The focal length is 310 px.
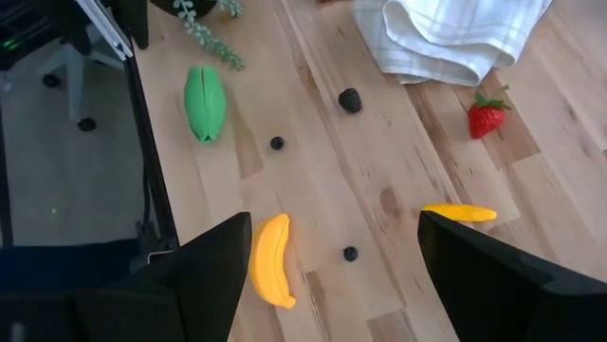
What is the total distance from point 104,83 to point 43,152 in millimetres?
511

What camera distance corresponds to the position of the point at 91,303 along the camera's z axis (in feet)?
0.127

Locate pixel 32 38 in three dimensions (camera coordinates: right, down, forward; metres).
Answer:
(-0.452, -0.215, 0.496)

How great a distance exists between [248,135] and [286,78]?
8.5 centimetres

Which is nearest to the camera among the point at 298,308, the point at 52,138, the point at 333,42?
the point at 298,308

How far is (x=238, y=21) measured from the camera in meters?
0.415

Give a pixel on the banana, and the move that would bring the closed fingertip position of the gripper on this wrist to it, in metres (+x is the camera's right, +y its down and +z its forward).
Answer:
[270,271], offset (-0.050, 0.083, 0.202)

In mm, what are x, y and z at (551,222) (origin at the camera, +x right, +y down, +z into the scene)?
(226, 49, 284)

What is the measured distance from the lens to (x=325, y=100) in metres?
0.362

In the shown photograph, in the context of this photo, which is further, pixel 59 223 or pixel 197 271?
pixel 59 223

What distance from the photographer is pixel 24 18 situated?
0.501 m

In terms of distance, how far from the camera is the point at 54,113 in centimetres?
166.3

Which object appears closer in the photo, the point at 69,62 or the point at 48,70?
the point at 69,62

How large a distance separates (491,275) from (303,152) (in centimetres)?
29.6

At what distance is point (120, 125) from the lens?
60.17 inches

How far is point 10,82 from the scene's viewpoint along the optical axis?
180.3 centimetres

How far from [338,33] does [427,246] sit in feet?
1.097

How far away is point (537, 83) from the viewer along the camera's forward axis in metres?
0.309
